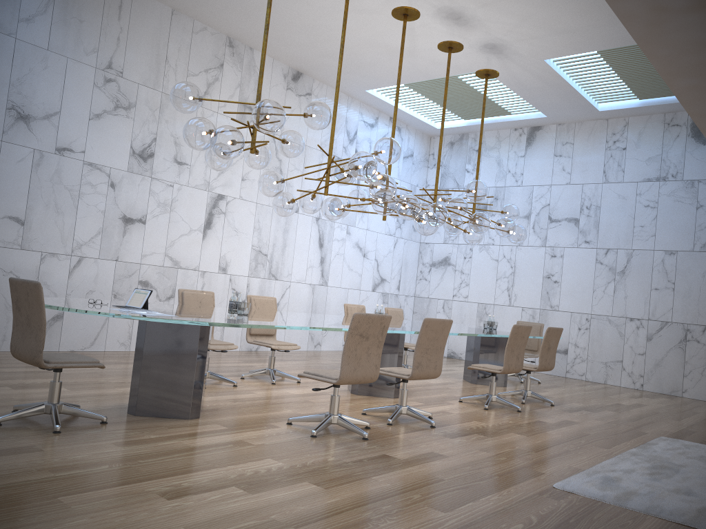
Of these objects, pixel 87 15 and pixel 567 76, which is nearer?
pixel 87 15

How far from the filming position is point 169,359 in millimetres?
4853

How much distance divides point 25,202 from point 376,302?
728 centimetres

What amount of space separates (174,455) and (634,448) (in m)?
4.08

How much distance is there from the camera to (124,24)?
835 cm

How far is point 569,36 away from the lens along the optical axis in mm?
8433

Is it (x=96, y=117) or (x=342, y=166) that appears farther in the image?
(x=96, y=117)

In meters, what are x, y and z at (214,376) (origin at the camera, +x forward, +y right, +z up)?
(6.67, -1.52, -1.22)

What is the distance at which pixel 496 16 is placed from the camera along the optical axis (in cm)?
809

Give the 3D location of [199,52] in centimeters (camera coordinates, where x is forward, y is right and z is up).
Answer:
(929, -233, 322)

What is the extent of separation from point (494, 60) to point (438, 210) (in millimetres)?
3736

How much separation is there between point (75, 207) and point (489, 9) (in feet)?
19.6

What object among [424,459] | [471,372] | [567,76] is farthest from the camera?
[567,76]

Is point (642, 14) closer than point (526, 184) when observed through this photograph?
Yes

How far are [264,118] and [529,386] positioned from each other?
200 inches

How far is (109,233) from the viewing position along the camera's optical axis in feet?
27.3

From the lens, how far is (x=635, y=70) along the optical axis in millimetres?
9589

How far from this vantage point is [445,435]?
5.29 meters

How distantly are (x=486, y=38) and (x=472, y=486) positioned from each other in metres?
6.87

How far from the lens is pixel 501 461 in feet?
15.1

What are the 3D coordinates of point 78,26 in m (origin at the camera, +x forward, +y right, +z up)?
(7.87, -3.54, 3.07)

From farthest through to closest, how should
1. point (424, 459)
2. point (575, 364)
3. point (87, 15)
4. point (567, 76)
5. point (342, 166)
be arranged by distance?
point (575, 364) → point (567, 76) → point (87, 15) → point (342, 166) → point (424, 459)

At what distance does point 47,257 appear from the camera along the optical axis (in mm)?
7724
